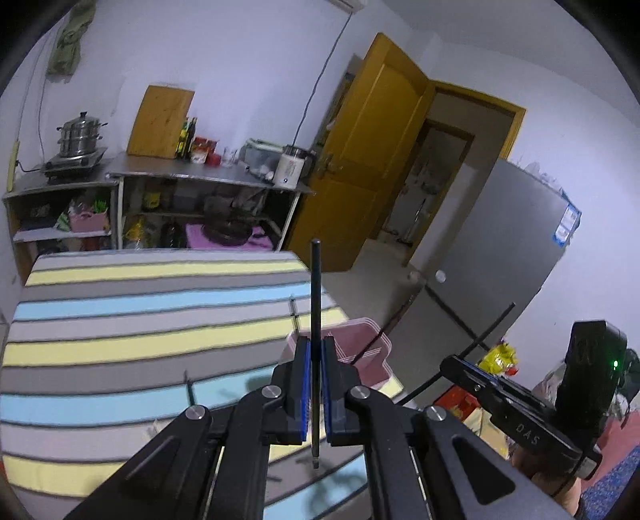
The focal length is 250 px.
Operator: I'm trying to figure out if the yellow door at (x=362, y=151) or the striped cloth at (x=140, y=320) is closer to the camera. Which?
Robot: striped cloth
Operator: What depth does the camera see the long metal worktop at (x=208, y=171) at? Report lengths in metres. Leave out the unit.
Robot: 1.14
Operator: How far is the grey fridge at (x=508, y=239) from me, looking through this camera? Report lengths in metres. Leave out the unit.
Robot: 0.83
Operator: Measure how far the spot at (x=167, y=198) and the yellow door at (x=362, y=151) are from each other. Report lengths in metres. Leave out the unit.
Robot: 1.33
